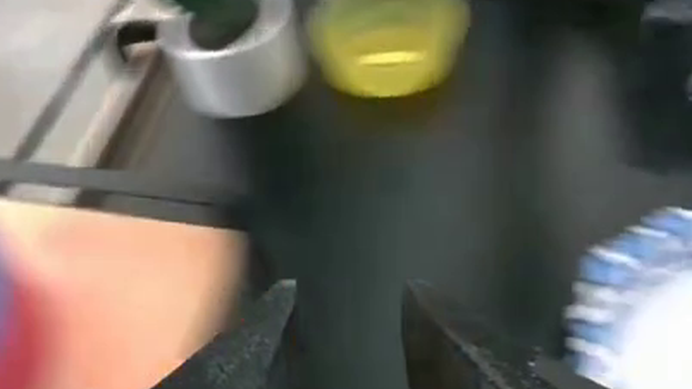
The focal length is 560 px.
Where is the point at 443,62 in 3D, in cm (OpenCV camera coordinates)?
(8.5, -11.6, 50.3)

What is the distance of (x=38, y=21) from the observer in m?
2.284

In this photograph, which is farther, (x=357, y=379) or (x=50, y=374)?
(x=357, y=379)

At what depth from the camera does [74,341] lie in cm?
23.1

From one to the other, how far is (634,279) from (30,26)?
101.35 inches

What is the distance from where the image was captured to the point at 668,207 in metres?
0.397

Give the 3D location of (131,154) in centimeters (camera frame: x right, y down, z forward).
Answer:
(-19.5, -3.7, 49.3)

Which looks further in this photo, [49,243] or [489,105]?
[489,105]

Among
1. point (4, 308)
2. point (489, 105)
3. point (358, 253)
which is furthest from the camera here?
point (489, 105)

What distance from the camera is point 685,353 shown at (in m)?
0.334

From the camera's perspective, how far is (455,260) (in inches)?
15.48

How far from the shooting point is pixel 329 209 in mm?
431

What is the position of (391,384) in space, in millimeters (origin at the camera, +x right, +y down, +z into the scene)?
(28, 119, 349)

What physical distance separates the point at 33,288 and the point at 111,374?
6.4cm

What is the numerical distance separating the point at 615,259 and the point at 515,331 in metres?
0.073

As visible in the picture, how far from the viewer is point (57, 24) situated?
2.248 m

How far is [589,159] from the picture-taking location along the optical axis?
16.82 inches

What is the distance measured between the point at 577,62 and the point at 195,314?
392mm

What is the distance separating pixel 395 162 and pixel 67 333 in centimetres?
28.1

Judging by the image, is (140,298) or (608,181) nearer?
(140,298)

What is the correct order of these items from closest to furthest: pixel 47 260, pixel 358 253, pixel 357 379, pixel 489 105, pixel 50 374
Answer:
pixel 50 374 < pixel 47 260 < pixel 357 379 < pixel 358 253 < pixel 489 105

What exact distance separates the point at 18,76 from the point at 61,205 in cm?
220.5

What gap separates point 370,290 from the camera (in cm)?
38.9
